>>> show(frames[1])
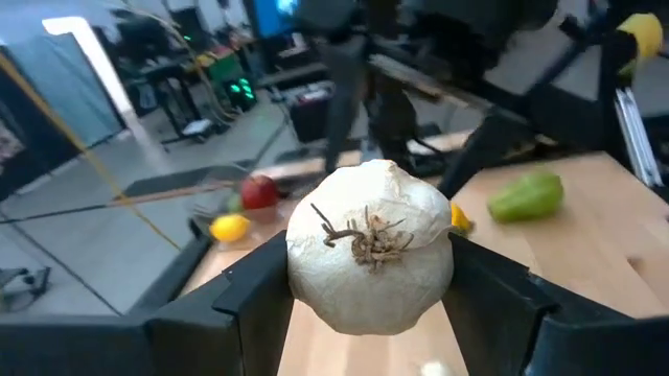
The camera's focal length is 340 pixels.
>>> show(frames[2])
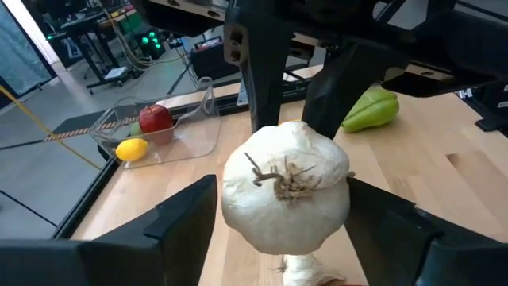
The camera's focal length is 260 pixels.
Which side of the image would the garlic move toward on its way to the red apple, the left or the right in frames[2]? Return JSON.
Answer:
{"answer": "left"}
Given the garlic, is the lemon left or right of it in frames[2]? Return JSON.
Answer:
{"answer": "left"}
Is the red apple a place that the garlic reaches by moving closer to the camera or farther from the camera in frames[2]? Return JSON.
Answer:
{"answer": "farther"}
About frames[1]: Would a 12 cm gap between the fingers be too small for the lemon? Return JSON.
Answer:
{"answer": false}
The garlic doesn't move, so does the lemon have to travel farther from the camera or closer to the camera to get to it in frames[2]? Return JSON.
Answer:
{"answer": "closer"}
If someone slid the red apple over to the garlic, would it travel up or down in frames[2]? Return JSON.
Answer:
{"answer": "down"}
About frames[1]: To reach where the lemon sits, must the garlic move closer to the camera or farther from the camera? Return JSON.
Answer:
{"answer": "farther"}
